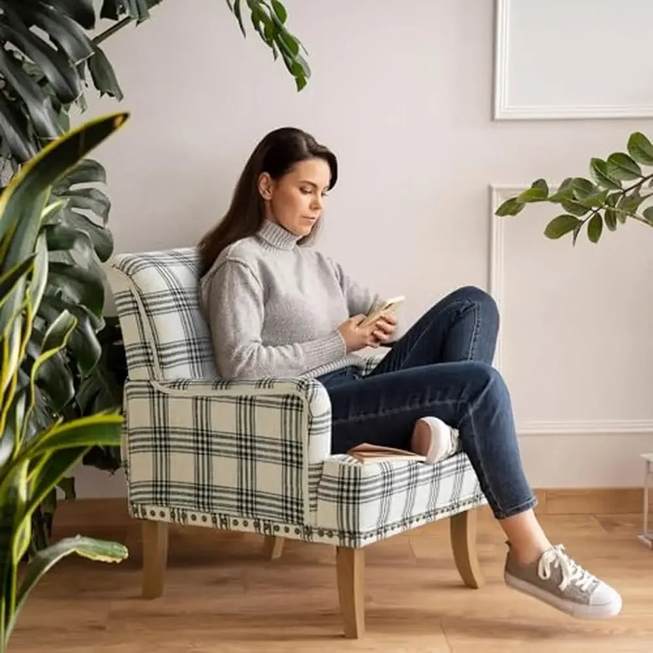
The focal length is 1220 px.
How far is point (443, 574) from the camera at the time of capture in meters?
2.98

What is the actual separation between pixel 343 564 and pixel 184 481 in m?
0.42

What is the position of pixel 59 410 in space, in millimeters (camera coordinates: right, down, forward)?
(-543, 170, 2475)

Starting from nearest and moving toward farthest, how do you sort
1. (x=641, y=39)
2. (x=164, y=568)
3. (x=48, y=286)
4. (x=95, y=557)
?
(x=95, y=557) < (x=48, y=286) < (x=164, y=568) < (x=641, y=39)

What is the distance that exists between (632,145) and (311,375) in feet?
3.03

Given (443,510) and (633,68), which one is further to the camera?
(633,68)

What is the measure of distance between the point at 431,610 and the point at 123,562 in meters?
0.83

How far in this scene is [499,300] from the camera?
342cm

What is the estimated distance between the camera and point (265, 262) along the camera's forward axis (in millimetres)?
2799

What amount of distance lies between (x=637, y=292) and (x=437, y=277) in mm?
570

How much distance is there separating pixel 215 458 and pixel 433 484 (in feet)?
1.56

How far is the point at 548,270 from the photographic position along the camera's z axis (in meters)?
3.42

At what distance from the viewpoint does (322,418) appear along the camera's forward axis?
250cm

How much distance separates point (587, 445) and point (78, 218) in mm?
1616

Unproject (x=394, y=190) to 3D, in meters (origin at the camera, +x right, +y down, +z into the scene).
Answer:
(0.19, -0.38, 3.38)

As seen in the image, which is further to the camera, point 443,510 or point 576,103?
point 576,103

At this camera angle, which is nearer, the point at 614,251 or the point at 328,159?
the point at 328,159

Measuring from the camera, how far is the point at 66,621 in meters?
2.68

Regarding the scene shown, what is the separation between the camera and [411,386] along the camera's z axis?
2.58 m

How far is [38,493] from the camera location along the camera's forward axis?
1.55 m

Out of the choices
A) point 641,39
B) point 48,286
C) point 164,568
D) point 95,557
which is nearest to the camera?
point 95,557

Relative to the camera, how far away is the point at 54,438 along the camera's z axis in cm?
151

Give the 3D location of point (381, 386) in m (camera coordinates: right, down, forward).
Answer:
(0.12, 0.13, 2.61)
